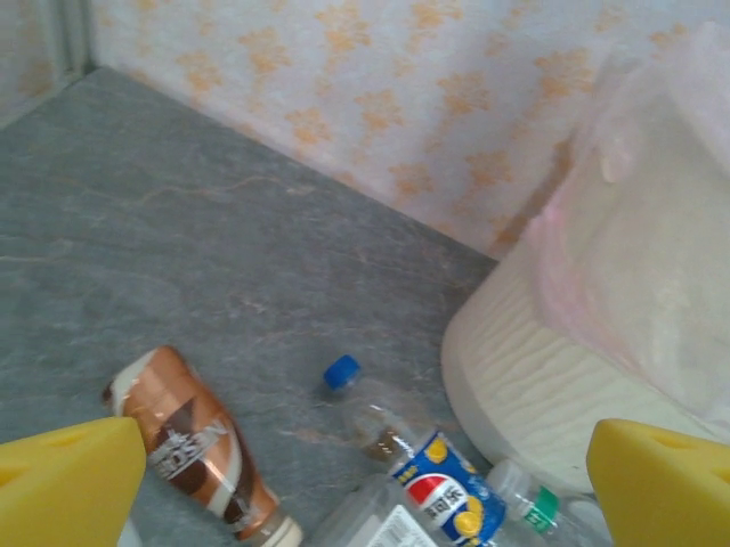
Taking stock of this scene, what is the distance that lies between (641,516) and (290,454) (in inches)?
12.35

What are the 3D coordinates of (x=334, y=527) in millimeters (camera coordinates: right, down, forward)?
(-17, 174, 307)

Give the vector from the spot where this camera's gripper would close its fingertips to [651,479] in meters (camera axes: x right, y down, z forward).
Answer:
(0.048, 0.000, -0.019)

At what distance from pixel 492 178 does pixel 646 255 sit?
0.307 m

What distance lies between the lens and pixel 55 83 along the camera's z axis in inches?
21.14

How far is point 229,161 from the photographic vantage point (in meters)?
0.515

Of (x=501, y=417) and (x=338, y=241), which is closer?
(x=501, y=417)

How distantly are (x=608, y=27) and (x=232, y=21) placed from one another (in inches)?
14.63

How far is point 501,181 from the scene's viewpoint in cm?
52.9

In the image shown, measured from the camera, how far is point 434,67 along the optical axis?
45.8cm

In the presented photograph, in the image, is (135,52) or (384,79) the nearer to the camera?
(384,79)

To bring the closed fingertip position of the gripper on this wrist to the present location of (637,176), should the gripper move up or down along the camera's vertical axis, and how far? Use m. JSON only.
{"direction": "up", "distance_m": 0.090}

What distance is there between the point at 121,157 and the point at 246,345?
24.5 cm

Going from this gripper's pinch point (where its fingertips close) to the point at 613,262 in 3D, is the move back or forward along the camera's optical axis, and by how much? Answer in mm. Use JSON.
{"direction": "forward", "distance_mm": 164}

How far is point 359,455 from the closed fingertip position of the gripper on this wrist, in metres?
0.306

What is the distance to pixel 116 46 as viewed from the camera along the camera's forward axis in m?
0.532

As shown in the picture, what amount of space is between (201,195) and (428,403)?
314 millimetres

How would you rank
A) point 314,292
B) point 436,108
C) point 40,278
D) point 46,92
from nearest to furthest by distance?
point 40,278, point 314,292, point 436,108, point 46,92

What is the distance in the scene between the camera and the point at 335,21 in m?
0.450

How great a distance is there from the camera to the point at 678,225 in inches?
8.84

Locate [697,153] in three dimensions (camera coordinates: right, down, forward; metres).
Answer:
(0.166, -0.060, 0.218)

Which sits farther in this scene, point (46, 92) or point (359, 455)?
point (46, 92)

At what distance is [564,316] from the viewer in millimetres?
295

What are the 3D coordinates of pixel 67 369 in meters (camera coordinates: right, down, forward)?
(-0.217, 0.071, 0.331)

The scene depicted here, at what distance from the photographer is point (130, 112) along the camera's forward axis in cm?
50.2

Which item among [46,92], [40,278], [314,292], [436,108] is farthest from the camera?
[46,92]

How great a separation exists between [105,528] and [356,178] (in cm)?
52.2
